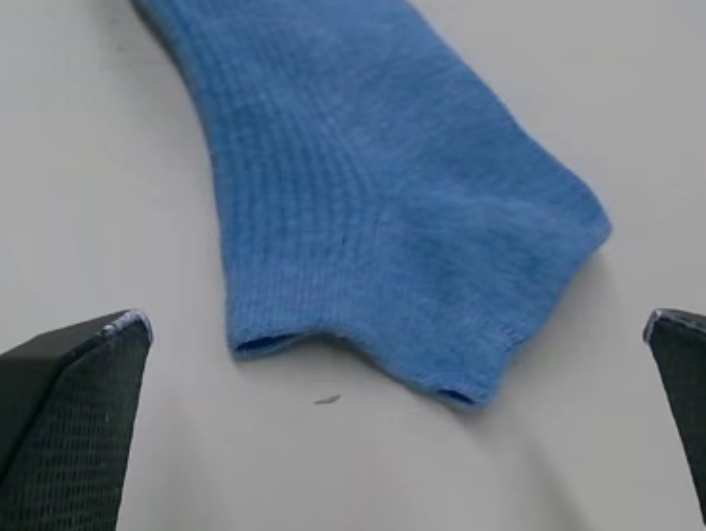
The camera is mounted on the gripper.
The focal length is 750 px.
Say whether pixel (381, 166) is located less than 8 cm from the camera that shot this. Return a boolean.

False

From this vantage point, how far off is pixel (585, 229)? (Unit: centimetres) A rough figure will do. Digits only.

19

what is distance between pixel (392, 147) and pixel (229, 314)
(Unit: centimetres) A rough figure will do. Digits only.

6

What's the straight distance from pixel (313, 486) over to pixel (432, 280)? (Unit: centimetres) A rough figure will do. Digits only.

5

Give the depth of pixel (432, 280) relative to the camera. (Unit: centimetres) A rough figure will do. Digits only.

17

